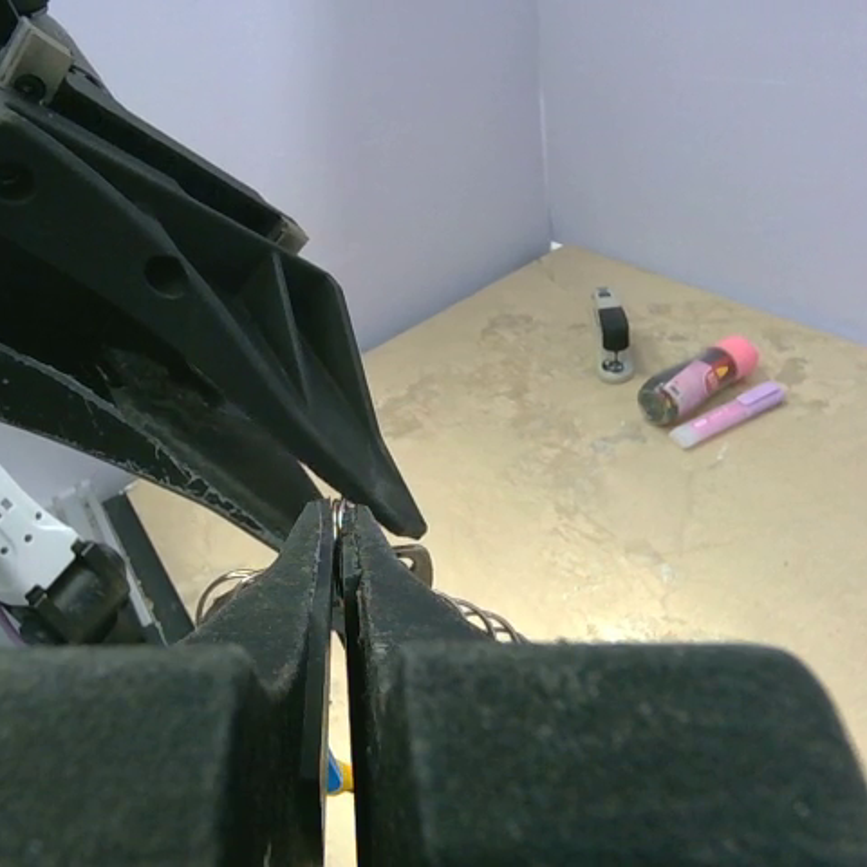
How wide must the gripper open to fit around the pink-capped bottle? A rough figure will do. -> Edge to edge, the pink-capped bottle spans 42 mm.
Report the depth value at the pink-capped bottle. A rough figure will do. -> In camera coordinates, the pink-capped bottle has a depth of 676 mm.
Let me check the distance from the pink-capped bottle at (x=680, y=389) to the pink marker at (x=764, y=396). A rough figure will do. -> Between the pink-capped bottle at (x=680, y=389) and the pink marker at (x=764, y=396), the distance is 85 mm.
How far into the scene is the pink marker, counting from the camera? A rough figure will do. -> Relative to the camera, the pink marker sits at a depth of 678 mm.
